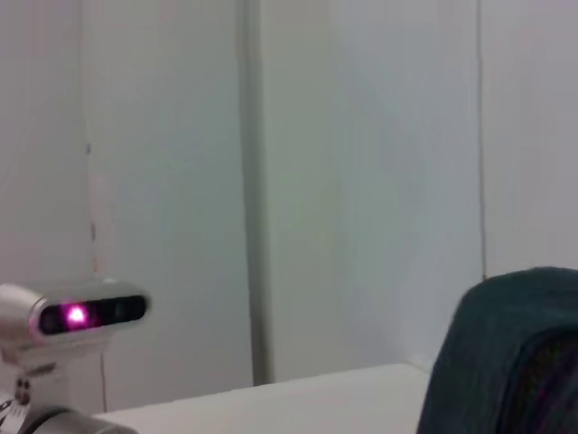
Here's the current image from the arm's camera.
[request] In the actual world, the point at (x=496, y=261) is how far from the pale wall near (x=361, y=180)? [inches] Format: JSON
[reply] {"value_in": 11}
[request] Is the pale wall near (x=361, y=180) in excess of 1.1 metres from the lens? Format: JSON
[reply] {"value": false}
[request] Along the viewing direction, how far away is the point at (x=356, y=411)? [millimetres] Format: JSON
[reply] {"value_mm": 645}
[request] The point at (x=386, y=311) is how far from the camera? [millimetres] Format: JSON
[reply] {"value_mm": 794}
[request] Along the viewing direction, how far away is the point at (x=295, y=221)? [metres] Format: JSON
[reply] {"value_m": 1.08}
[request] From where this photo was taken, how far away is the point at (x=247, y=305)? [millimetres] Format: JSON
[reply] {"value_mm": 1272}
